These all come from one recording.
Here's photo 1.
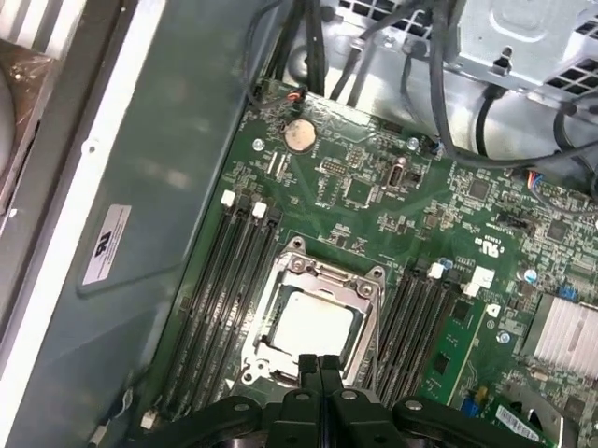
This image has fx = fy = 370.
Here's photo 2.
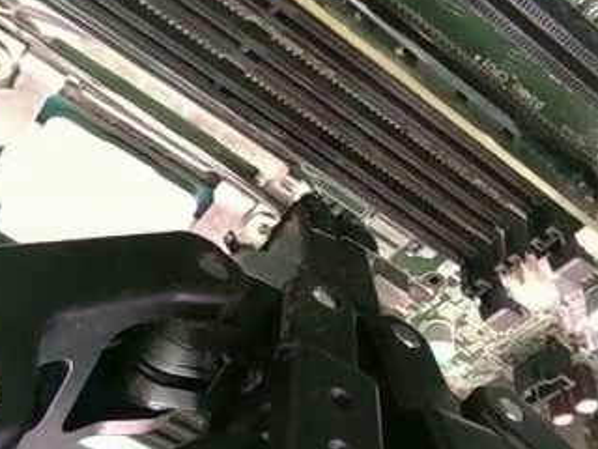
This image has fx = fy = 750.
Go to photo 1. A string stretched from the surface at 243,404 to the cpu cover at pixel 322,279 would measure one hundred thirty-three millimetres.
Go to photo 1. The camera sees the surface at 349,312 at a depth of two hundred thirty-four millimetres.
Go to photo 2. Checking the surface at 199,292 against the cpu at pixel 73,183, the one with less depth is the surface at 199,292.
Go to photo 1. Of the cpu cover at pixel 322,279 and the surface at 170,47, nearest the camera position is the surface at 170,47.
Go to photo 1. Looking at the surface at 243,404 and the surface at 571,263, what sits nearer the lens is the surface at 243,404.
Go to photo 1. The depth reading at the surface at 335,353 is two hundred thirty-five millimetres.
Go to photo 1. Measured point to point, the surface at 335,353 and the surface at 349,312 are twenty-seven millimetres apart.
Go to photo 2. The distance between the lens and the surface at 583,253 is one hundred fifty-five millimetres.
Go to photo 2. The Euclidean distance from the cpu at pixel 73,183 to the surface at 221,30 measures fifty-one millimetres.
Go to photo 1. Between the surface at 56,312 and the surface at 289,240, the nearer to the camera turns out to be the surface at 56,312.
